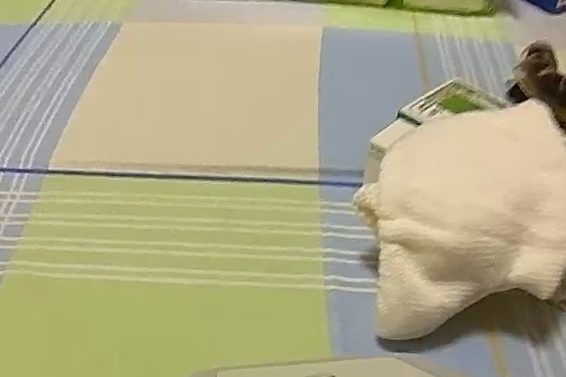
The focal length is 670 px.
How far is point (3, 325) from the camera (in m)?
0.26
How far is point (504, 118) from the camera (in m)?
0.28
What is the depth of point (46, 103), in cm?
37.4
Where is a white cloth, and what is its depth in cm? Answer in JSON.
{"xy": [471, 206], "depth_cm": 25.0}
